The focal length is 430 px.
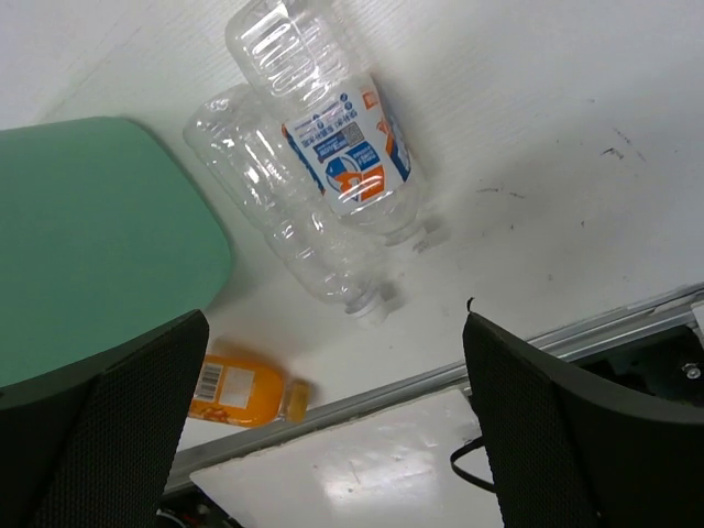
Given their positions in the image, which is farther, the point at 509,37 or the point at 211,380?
the point at 211,380

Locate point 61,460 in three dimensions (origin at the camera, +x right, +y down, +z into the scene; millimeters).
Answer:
(-52, 34, 76)

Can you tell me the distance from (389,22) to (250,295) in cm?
26.7

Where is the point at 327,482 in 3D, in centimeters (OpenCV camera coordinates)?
(-3.1, 26.4, 53.4)

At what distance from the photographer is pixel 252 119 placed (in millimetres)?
315

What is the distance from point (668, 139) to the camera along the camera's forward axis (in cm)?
28.8

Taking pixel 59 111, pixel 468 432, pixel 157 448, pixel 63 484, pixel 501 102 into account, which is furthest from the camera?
pixel 468 432

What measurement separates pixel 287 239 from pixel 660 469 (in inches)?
13.25

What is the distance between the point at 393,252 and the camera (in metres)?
0.370

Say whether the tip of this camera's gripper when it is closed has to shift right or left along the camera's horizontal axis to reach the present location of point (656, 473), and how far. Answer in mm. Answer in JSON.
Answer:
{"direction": "right", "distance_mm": 46}

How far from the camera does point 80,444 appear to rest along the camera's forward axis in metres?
0.082

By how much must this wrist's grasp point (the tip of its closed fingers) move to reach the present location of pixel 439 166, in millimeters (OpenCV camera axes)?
(73, -96, 179)

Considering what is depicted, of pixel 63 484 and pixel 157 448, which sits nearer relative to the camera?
pixel 63 484

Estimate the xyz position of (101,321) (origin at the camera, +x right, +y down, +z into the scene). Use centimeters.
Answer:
(-14.6, 3.0, 24.9)

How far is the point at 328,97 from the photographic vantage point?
0.265 meters

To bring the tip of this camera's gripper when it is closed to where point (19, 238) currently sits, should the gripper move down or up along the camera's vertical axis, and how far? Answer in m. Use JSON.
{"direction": "up", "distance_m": 0.034}

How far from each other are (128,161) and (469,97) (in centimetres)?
25.5

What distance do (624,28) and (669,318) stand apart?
0.225m

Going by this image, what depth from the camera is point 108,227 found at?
0.279m

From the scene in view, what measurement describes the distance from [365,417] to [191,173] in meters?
0.305

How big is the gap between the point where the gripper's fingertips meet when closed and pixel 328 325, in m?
0.276

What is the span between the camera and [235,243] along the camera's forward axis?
39.9cm

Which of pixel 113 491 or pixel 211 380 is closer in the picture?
pixel 113 491

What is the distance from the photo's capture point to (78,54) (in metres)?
0.345

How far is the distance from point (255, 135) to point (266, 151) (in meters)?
0.015

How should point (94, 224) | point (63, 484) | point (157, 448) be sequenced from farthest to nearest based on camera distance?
1. point (94, 224)
2. point (157, 448)
3. point (63, 484)

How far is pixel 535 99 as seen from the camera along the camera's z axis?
294 mm
